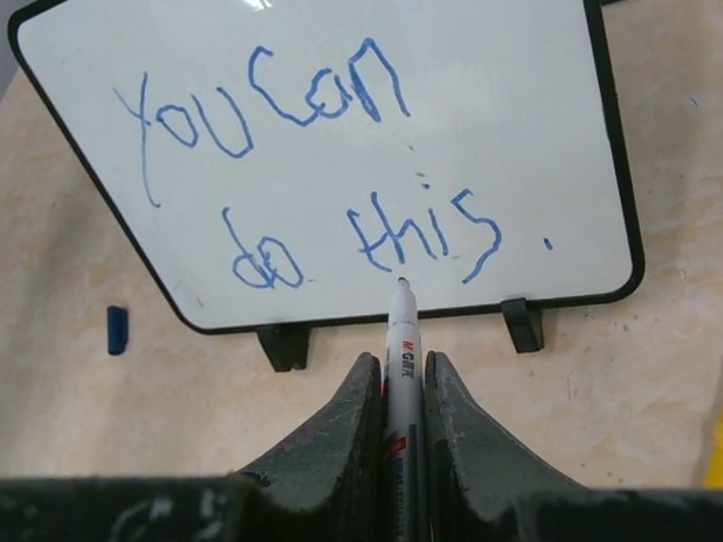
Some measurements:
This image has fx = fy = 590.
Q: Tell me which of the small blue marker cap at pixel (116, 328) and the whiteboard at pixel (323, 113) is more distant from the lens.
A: small blue marker cap
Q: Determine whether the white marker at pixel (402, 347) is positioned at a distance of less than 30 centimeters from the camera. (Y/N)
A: Y
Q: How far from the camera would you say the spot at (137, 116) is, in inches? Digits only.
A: 13.0
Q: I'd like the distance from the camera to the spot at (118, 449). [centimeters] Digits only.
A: 44.0
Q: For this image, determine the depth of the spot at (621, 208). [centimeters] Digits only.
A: 24.2
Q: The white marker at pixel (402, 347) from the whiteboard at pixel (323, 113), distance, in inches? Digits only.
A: 6.7
